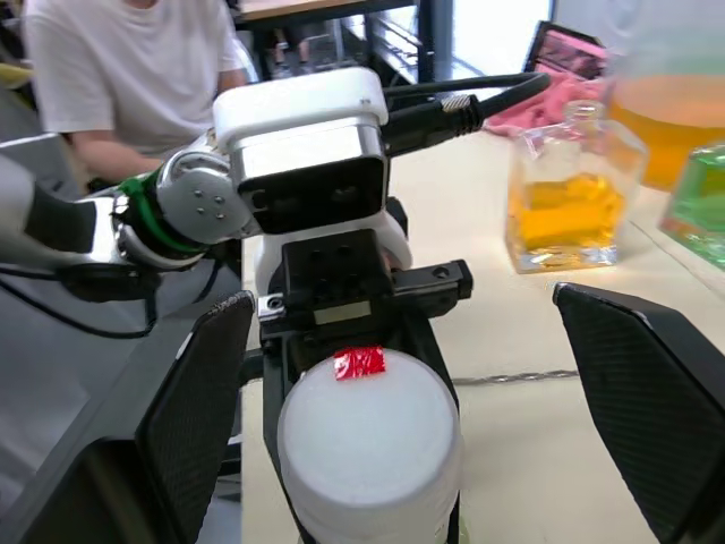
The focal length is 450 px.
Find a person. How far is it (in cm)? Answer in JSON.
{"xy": [136, 67], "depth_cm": 89.7}
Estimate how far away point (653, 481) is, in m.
0.070
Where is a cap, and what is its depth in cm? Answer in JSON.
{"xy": [369, 435], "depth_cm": 9.3}
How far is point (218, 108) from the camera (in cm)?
11.7
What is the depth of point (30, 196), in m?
0.262
